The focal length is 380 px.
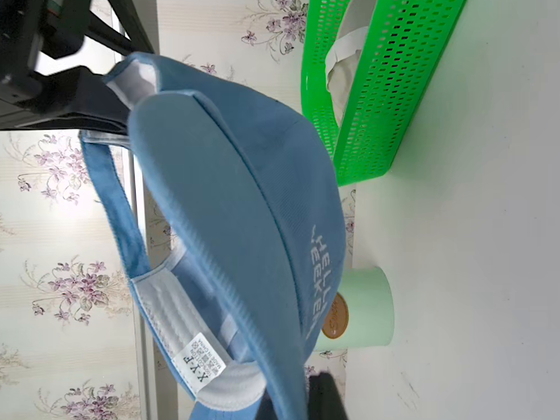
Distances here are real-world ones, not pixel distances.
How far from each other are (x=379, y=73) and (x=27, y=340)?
745mm

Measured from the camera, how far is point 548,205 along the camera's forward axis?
253mm

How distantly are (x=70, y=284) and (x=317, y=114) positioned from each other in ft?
1.702

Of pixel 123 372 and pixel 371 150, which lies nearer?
pixel 371 150

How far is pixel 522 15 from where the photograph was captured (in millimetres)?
263

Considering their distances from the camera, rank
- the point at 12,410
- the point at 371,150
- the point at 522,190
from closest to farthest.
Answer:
1. the point at 522,190
2. the point at 371,150
3. the point at 12,410

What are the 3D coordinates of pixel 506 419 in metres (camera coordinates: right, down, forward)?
(0.184, 0.157, 0.313)

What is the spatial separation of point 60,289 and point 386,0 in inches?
27.63

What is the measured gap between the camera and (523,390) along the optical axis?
290 mm

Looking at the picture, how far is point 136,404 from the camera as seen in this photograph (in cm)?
79.5

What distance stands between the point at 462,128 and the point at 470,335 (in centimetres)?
18.1

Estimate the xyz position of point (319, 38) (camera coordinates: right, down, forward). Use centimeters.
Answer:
(6.4, -25.5, 58.4)

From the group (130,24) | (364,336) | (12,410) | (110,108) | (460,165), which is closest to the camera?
(110,108)

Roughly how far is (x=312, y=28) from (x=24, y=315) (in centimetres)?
68.0

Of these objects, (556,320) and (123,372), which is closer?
(556,320)

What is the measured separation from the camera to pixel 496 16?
0.953ft

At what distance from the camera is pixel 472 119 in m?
0.330

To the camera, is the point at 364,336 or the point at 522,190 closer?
the point at 522,190

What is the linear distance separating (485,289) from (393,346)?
240mm

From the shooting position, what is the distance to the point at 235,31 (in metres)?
0.629

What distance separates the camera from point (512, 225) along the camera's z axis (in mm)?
289

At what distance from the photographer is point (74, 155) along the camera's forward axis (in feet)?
2.177

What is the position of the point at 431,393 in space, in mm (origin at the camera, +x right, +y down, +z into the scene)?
(170, 189, 434)
